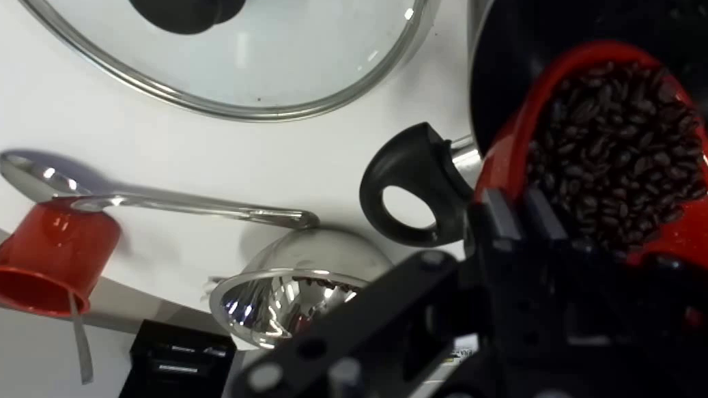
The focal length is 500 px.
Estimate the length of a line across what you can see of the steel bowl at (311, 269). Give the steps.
Real span: about 16.2 cm
Edges: (222, 327), (364, 238)
Apparent span = sqrt((364 - 222)^2 + (327 - 238)^2) = 168 px
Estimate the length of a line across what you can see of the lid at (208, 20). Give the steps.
Real span: about 23.6 cm
Edges: (41, 20), (418, 20)
Apparent span = 418 - 41 = 377 px
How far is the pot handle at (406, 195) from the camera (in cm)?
27.0
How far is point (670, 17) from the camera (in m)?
0.290
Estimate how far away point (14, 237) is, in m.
0.445
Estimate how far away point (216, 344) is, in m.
1.145
